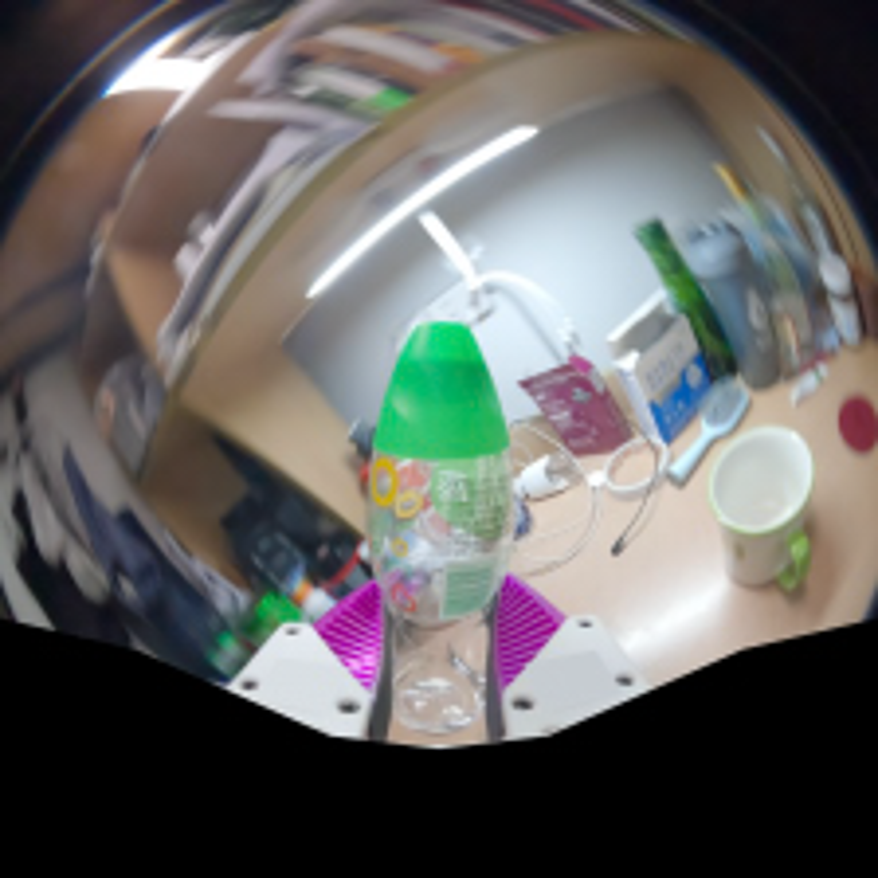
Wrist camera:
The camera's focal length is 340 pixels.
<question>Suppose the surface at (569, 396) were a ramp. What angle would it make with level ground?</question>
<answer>About 81°</answer>
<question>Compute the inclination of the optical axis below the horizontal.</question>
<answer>About 15°</answer>
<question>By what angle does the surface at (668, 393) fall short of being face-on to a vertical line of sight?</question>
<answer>About 89°</answer>
